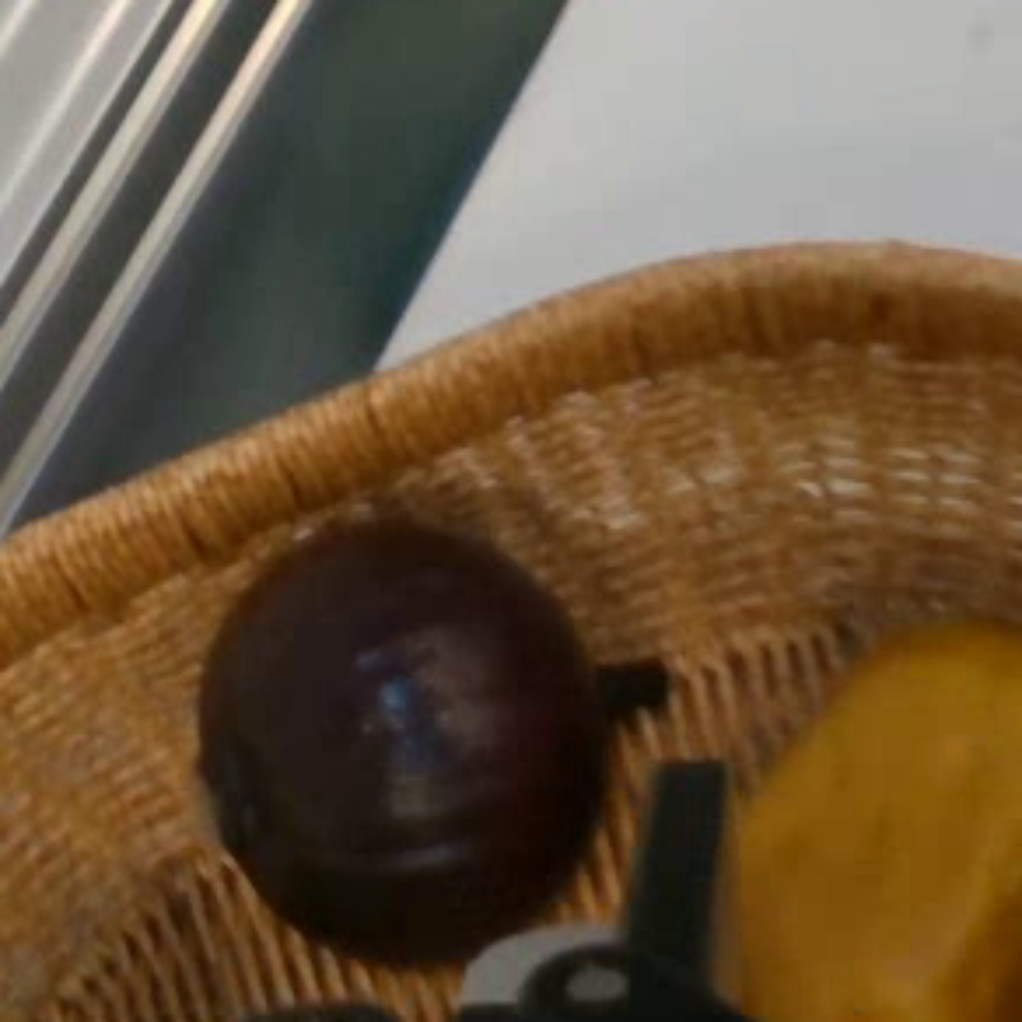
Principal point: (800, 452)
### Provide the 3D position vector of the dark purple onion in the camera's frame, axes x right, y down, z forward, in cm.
(-6.6, 4.7, 35.2)

